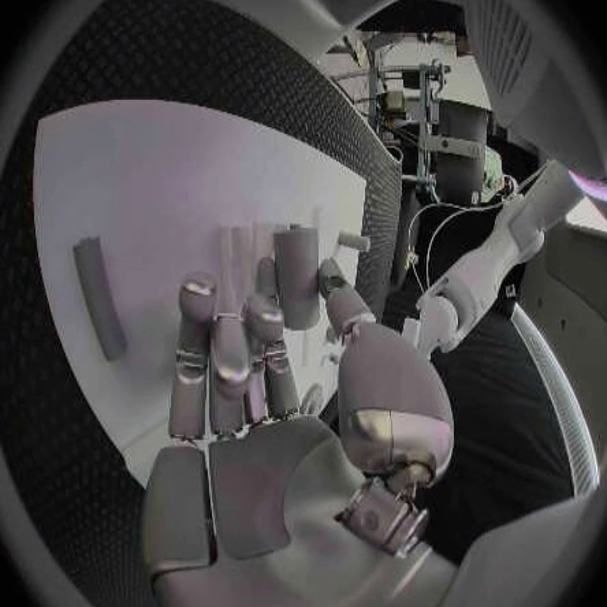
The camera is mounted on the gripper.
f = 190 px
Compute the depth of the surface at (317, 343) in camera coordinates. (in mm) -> 277
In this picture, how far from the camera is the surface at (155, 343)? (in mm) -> 94
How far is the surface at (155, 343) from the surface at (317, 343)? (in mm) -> 220
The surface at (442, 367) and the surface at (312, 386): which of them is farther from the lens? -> surface at (442, 367)
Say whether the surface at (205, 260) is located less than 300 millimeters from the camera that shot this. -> Yes.
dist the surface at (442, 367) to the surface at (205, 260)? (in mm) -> 1540
